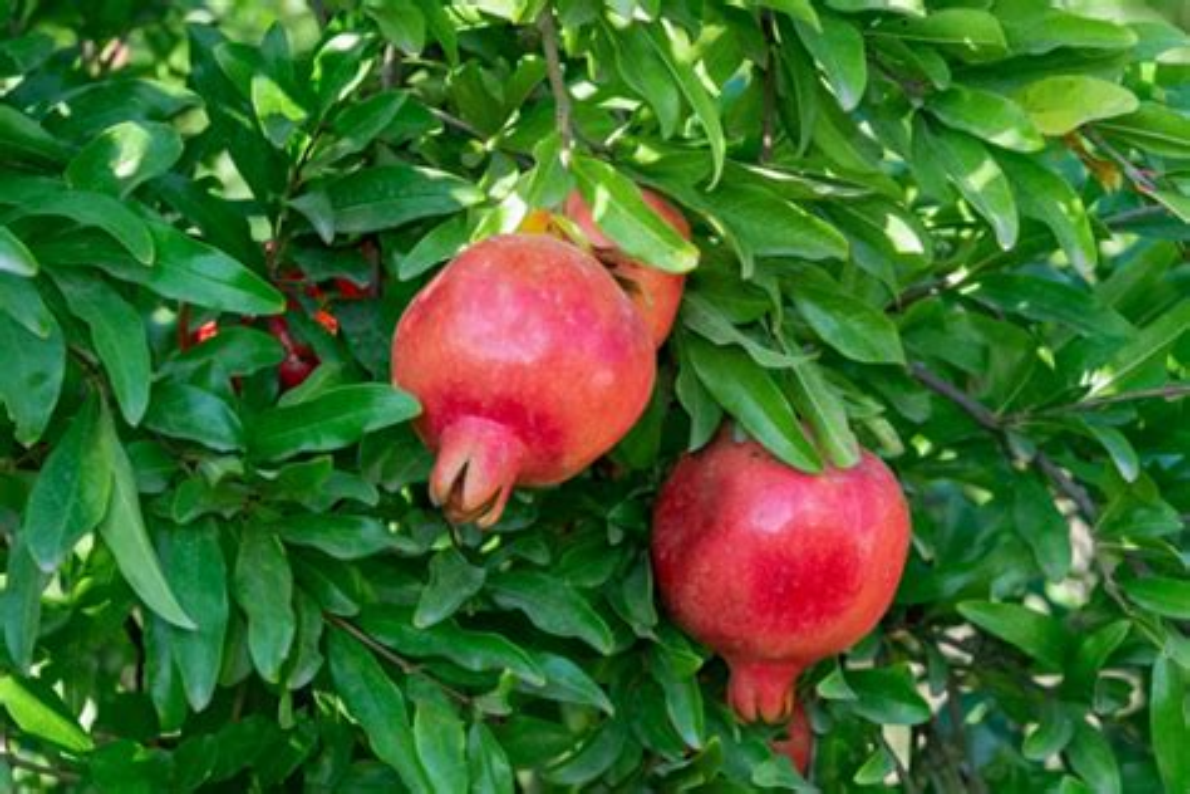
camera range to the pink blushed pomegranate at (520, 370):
40 in
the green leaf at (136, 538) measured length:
3 in
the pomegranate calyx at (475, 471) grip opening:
1 in
